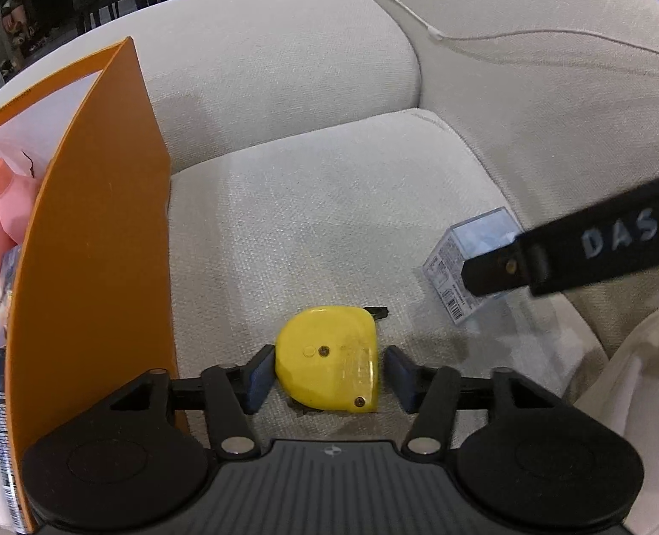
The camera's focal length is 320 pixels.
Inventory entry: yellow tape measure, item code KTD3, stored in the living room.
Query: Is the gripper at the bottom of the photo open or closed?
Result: Open
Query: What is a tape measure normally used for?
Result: Measuring lengths
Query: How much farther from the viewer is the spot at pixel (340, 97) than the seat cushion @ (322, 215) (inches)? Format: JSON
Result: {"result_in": 2.8}
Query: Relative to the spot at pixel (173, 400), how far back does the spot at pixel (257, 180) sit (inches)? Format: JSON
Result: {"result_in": 5.5}
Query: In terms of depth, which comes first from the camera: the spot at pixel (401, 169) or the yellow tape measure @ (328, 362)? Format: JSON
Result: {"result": "yellow tape measure @ (328, 362)"}
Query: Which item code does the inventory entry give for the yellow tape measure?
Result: The item code given is KTD3.
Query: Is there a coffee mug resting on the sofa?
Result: No, there is no coffee mug on the sofa.
